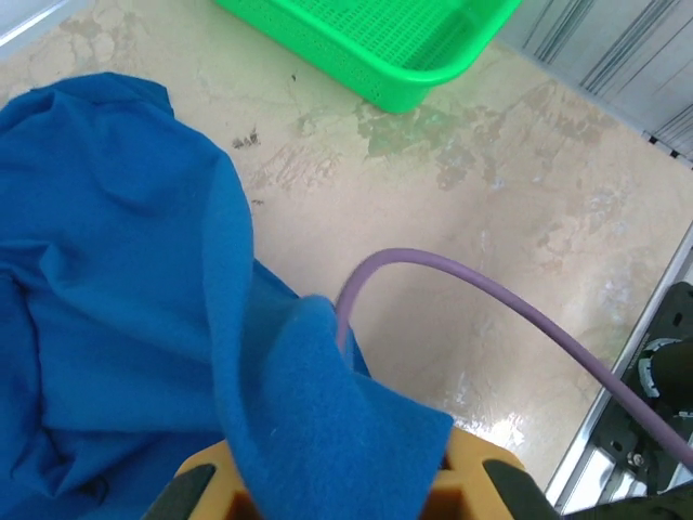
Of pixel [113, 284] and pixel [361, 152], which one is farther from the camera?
Depth comparison of pixel [361, 152] and pixel [113, 284]: the farther is pixel [361, 152].

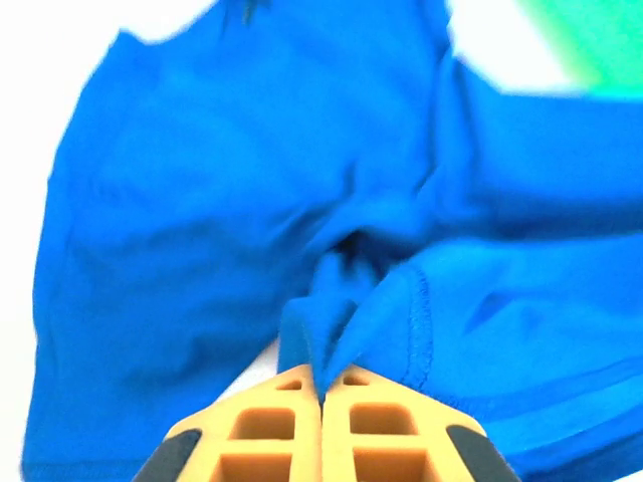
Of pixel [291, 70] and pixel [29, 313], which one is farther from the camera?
Depth comparison of pixel [29, 313] and pixel [291, 70]: the farther is pixel [291, 70].

